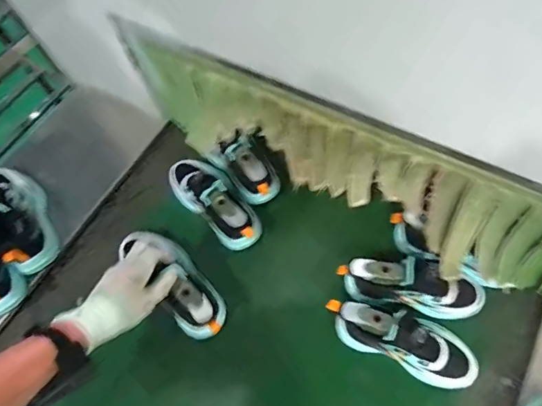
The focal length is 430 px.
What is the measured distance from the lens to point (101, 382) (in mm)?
633

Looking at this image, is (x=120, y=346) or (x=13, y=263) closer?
(x=120, y=346)

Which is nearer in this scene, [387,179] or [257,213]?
[387,179]

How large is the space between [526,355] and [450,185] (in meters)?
0.304

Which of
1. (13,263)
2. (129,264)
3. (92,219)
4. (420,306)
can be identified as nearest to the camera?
(129,264)

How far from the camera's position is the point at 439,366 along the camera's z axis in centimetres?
60.4

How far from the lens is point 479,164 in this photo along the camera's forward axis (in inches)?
20.36

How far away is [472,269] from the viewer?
65.2cm

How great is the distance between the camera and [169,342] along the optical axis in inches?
26.86

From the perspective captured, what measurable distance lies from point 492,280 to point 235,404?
46.0 centimetres

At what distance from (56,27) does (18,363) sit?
86.5 centimetres

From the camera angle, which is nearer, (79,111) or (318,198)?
(318,198)

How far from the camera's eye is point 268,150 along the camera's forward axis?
748mm

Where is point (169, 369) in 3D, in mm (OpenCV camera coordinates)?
(-158, 262, 677)

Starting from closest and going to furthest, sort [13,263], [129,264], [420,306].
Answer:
1. [129,264]
2. [420,306]
3. [13,263]

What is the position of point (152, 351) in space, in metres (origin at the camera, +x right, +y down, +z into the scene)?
(-0.181, 0.229, 0.669)

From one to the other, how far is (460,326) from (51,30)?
1097mm

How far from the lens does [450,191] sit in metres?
0.585

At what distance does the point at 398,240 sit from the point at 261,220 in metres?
0.249

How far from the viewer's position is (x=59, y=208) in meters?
0.864

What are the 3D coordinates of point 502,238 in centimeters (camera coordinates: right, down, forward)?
(34.4, 5.2, 60.4)

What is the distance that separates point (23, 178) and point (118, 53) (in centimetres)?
55.6

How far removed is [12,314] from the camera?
75.7 cm
